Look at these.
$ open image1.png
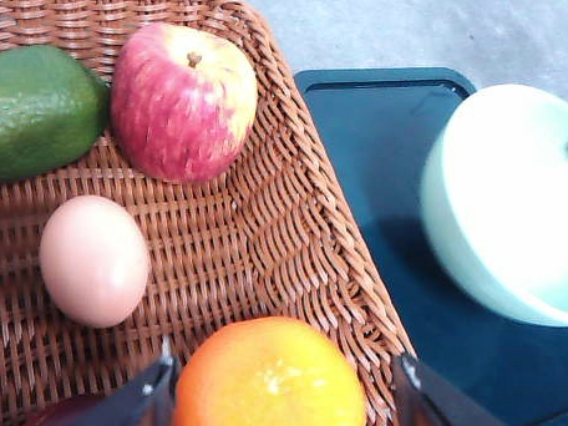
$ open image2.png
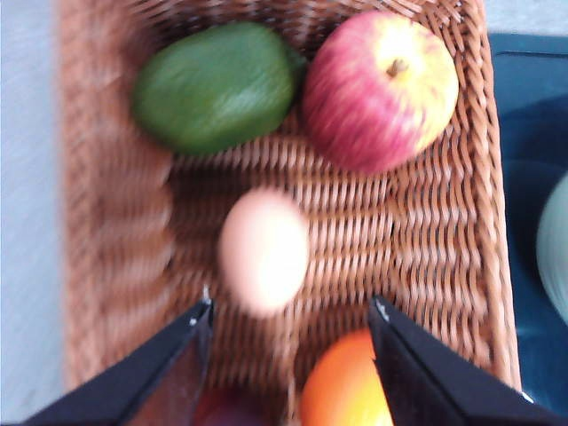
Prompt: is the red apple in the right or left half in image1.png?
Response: Left.

